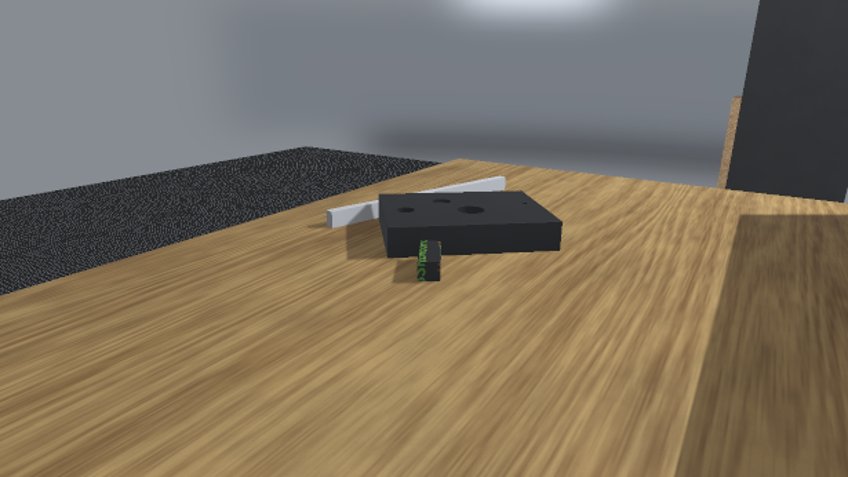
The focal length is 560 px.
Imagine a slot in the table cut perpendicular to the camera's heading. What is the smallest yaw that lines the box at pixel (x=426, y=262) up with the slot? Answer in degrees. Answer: 88
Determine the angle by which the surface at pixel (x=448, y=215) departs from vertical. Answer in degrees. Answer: 90
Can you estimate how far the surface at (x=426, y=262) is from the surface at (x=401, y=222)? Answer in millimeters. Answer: 78
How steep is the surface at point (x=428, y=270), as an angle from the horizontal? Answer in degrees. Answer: 90
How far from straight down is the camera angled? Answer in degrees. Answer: 72
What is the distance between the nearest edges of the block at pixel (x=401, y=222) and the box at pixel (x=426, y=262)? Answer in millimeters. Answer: 5
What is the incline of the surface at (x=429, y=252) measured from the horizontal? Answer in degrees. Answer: 0
